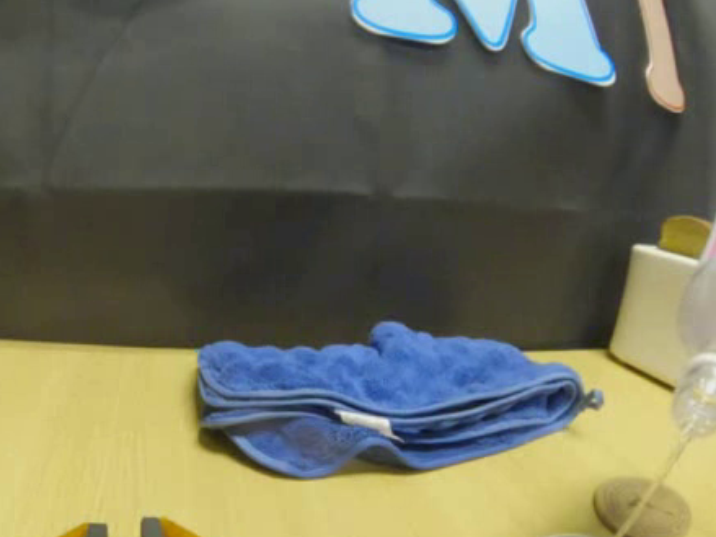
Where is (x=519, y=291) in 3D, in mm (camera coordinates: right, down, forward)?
(200, 27, 613)

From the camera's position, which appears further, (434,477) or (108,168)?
(108,168)

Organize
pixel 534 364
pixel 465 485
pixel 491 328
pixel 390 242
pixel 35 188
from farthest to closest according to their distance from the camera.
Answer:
pixel 491 328 → pixel 390 242 → pixel 534 364 → pixel 35 188 → pixel 465 485

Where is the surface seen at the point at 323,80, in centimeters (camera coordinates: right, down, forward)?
(-1.9, -20.4, 48.4)

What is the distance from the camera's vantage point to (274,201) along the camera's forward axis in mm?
490

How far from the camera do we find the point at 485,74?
21.42 inches

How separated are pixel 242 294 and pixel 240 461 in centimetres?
21.3

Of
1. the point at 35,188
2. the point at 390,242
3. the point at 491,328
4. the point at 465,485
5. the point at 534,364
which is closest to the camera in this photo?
the point at 465,485

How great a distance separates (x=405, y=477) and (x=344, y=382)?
10.4cm

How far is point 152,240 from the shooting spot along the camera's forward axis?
0.46 meters

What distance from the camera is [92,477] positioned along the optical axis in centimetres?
26.7

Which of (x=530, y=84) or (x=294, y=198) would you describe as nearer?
(x=294, y=198)

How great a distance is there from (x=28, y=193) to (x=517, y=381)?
0.48 meters

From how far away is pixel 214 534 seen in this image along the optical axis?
9.72 inches

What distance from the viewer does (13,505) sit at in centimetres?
21.5

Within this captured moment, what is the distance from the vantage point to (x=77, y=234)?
0.43 meters

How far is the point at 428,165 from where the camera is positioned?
0.54m

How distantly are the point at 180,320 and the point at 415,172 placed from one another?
0.966 feet

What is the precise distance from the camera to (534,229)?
1.964ft

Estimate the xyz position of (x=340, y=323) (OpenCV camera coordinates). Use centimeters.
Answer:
(-1.8, 6.4, 54.5)

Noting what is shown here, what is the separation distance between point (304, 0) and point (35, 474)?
52.2 cm

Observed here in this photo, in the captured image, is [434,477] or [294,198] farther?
[294,198]

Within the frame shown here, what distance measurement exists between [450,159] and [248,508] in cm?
42.3
